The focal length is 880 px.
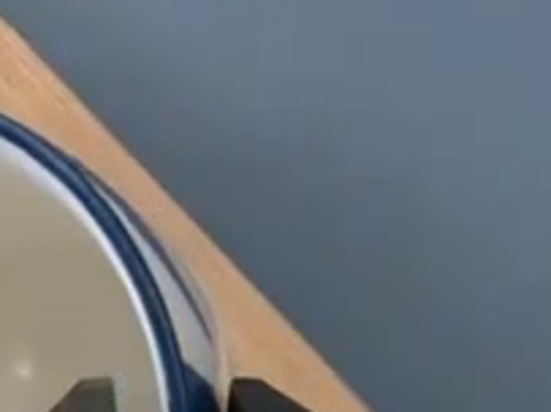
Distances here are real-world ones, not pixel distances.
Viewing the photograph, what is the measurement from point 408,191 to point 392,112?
22 mm

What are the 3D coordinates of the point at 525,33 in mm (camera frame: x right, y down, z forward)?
(61, -44, 245)

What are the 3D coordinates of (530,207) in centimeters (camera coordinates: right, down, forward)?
(6.2, 0.1, 23.8)

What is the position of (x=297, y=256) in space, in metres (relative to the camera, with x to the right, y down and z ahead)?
(0.005, 0.014, 0.242)

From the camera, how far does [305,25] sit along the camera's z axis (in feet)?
0.83

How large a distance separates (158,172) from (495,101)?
0.294 ft

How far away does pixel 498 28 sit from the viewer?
0.25m

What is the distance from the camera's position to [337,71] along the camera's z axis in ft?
0.82

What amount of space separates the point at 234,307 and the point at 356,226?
0.05 metres

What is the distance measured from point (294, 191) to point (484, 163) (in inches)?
1.89

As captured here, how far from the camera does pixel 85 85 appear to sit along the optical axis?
0.26 metres

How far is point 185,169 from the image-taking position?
0.25 metres

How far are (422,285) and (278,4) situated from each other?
0.285ft

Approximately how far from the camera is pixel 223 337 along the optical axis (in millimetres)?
198

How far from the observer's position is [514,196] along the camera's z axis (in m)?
0.24

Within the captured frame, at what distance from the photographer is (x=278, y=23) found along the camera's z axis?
9.95 inches

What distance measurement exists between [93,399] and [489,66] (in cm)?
17.7

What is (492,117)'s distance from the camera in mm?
243
